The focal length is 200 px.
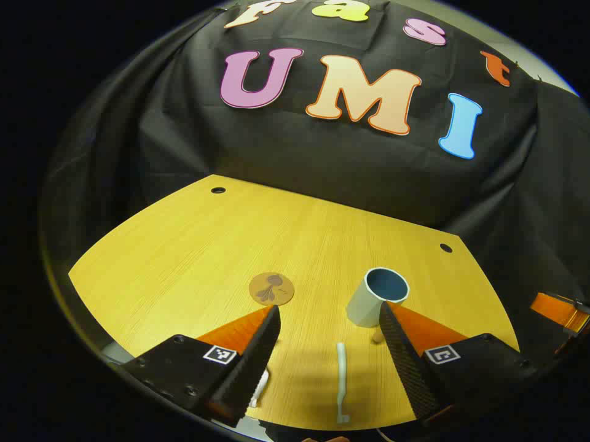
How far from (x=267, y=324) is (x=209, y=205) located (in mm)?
530

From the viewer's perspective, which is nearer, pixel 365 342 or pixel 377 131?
pixel 365 342

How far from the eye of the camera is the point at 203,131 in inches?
25.94

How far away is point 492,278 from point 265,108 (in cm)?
134.8

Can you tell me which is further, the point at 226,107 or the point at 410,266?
the point at 226,107

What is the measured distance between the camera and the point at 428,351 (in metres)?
0.055

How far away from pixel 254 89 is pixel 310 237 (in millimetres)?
598

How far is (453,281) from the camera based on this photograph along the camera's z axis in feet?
1.265

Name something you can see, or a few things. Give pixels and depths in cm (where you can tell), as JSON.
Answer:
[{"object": "coaster", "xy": [271, 288], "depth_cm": 34.5}, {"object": "toothbrush", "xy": [341, 380]}, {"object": "cup", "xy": [377, 298], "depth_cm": 22.6}]

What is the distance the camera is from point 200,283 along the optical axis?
1.065 feet

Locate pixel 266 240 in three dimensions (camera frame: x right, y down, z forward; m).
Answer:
(-0.070, 0.054, 0.469)

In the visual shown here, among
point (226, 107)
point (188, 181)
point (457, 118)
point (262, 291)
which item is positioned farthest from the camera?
point (188, 181)

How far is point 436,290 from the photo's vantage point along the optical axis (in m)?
0.362

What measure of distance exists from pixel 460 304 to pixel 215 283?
55.3 cm

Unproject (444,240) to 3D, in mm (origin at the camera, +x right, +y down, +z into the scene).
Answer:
(557, 85, 584)

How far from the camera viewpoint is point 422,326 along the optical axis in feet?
0.279

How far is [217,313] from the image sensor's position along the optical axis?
0.279m

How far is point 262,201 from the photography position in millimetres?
639
